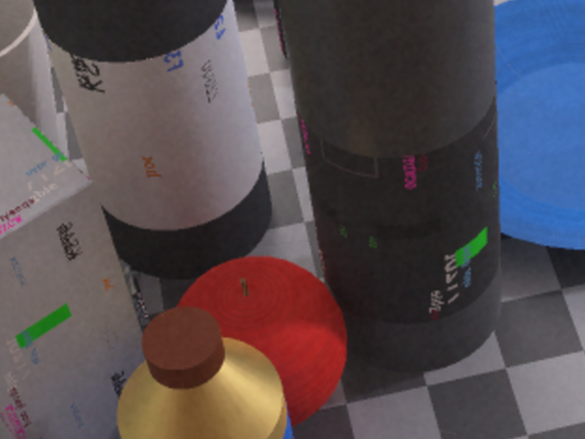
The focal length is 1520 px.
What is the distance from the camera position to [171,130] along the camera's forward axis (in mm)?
718

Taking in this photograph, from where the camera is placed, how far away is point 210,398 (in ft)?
1.952

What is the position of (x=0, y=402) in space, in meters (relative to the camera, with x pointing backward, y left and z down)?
(-0.630, 0.116, 0.073)

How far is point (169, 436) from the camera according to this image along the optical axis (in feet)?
1.966

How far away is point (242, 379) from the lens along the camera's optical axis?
0.605 m

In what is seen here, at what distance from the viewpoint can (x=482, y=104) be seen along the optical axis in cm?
63.0

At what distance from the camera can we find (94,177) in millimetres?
767

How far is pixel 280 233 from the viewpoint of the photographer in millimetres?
813

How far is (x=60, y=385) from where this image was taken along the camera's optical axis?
648 mm

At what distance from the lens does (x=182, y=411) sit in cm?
59.5
